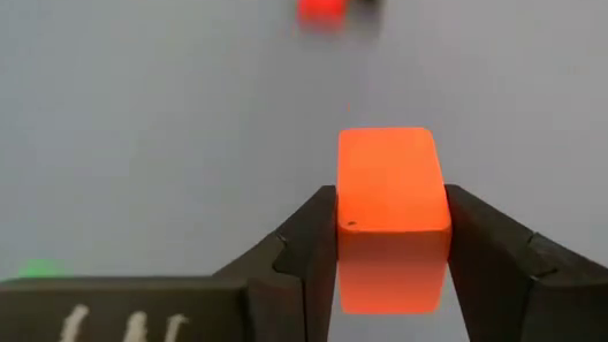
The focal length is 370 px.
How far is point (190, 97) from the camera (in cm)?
22.6
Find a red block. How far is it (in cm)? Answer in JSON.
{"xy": [392, 195], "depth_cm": 9.8}
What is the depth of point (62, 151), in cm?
20.8
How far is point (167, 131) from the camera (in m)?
0.215
